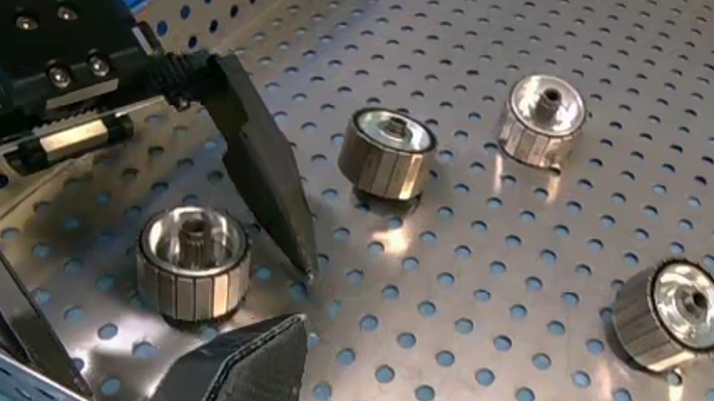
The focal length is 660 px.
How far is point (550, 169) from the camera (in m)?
0.297
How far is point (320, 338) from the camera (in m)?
0.230
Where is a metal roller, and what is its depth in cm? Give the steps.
Position in the image: (191, 248)
Edge pixels: (193, 208), (193, 321)
Span in the image = 321 - 208 = 113 px
True span ≈ 4.0 cm
Distance from the camera = focal length × true span / span in the image = 660 × 4.0 / 113 = 23.4 cm
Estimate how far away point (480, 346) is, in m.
0.236
